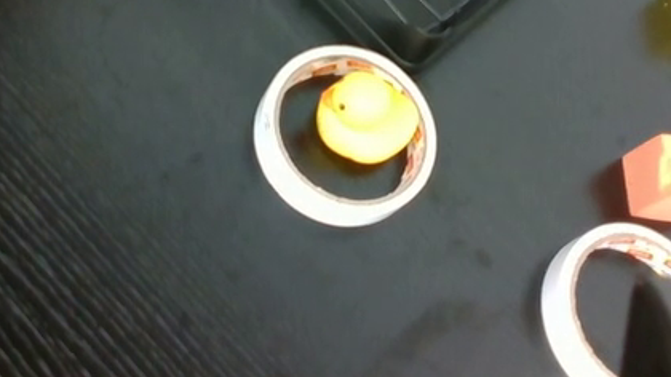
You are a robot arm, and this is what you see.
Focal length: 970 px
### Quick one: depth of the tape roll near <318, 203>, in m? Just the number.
0.469

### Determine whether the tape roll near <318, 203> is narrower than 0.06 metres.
no

